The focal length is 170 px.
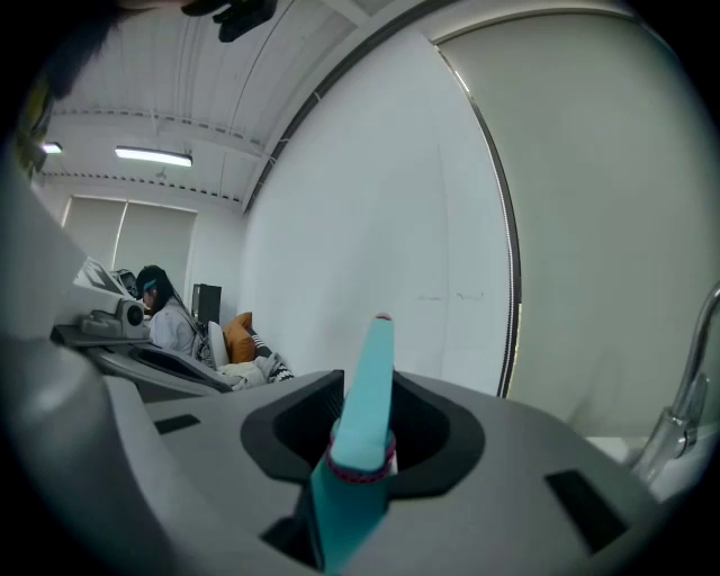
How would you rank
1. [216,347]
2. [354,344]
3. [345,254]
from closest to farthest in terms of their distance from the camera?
[354,344] < [345,254] < [216,347]

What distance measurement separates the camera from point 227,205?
3.00 metres

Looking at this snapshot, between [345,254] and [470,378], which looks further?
[345,254]

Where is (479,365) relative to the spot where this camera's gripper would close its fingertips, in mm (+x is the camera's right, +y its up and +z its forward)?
(184, -64, 105)

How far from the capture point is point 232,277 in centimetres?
316.9

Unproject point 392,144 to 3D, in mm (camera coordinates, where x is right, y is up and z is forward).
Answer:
(85, 398, 389)

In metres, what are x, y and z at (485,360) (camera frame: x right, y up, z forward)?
(0.183, -0.109, 0.207)

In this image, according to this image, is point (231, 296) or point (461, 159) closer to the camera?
point (461, 159)

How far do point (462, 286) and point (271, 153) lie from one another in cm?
261.0

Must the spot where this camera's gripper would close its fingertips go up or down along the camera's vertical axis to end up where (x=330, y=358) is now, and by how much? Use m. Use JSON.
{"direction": "down", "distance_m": 0.162}

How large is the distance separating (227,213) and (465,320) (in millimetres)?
4566

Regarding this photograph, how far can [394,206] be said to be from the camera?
0.37 m

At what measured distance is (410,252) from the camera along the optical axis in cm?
32.5

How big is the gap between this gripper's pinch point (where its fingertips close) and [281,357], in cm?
85.5

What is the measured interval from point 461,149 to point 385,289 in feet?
1.09

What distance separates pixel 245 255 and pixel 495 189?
9.980ft

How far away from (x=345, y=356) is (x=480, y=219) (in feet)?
1.40

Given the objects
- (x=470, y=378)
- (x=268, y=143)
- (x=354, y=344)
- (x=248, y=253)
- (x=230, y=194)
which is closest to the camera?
(x=470, y=378)

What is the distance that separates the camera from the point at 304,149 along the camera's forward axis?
100.0cm

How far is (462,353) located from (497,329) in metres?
0.07

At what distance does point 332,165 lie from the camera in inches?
24.75

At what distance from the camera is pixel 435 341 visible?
0.881ft

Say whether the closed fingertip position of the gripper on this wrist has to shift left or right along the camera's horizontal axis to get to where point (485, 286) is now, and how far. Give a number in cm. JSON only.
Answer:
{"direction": "right", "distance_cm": 19.2}

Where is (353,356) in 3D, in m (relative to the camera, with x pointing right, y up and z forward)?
(-0.020, -0.175, 0.413)

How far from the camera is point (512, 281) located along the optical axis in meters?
0.19

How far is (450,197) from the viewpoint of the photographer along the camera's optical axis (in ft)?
0.88

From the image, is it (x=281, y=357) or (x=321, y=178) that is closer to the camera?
(x=321, y=178)
